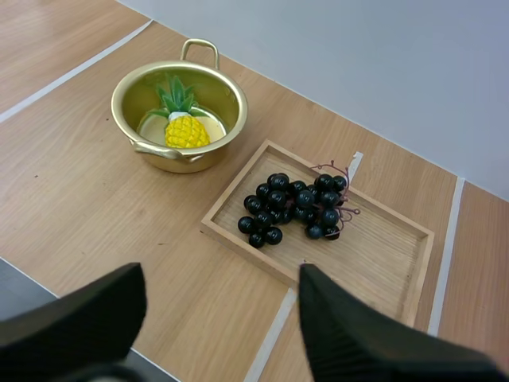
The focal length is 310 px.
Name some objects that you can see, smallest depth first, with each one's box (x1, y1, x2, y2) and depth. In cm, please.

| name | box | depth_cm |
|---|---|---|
| yellow toy pineapple | [149, 76, 210, 149] | 37.9 |
| black grape bunch | [238, 161, 360, 248] | 38.2 |
| wooden tray | [202, 141, 433, 326] | 38.9 |
| gold metal pot | [111, 39, 247, 173] | 44.4 |

